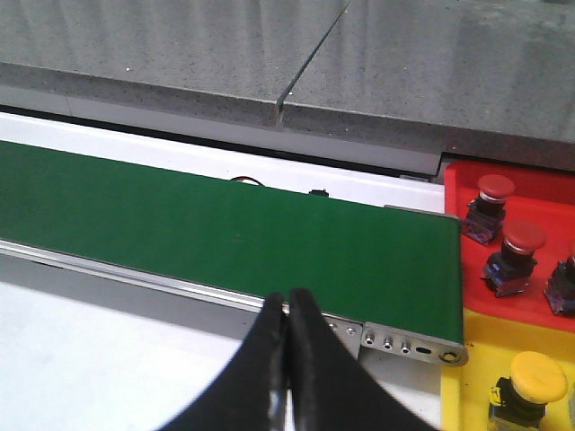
Distance of the spot at pixel 448,26 from the lens (cm)?

83 cm

Distance of the spot at pixel 108,405 from the lens (cm)?

38 cm

Distance of the spot at pixel 522,35 from the lens (cm)?

80 cm

Distance of the spot at pixel 157,149 from the lens (cm)?

68 cm

Distance of the spot at pixel 135,391 from the lens (cm)?

39 cm

Distance of the spot at pixel 121,163 from the lens (cm)?

53 cm

How far does the spot at pixel 140,116 lie from the point of view of this shot (cm)?

69 cm

